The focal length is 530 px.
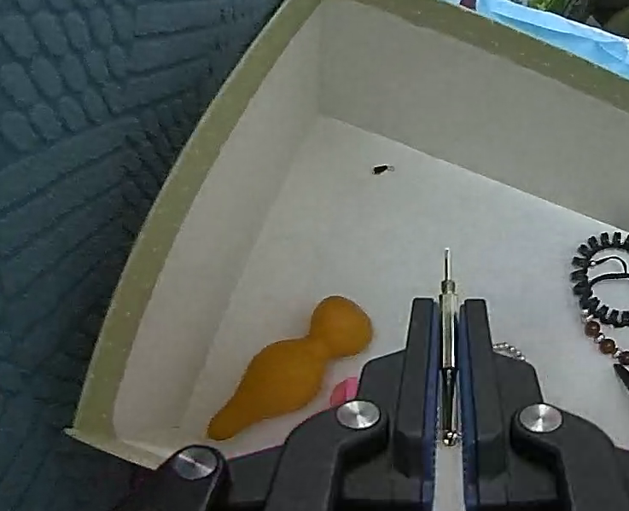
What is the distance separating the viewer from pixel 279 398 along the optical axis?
212mm

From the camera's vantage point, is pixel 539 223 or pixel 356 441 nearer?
pixel 356 441

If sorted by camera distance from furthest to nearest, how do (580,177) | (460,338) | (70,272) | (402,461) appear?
(580,177) → (70,272) → (460,338) → (402,461)

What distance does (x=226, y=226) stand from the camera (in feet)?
0.674

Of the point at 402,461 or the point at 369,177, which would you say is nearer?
the point at 402,461

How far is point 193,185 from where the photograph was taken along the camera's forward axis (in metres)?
0.160

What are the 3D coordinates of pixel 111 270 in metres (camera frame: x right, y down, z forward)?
(-0.071, 0.007, 0.173)

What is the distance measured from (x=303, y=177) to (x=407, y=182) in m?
0.053

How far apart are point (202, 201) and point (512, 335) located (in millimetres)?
157

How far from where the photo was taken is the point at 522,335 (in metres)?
0.238

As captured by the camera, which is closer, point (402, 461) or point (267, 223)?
point (402, 461)

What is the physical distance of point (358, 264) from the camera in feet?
0.820

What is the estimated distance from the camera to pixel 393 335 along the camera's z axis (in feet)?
0.787

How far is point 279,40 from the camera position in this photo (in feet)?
0.569

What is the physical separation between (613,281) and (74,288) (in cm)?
24.6

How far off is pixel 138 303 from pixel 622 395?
224 mm

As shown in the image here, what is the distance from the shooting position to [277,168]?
0.239 metres

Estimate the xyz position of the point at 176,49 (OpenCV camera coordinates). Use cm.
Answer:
(-5.3, -7.1, 17.4)

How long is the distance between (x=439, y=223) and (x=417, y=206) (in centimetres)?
1.4

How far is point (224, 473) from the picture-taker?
0.077 meters

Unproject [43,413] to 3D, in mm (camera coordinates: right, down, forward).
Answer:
(-84, 49, 138)

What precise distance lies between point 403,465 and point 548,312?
19.1 centimetres

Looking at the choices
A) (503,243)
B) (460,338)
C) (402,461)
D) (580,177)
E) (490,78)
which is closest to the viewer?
(402,461)
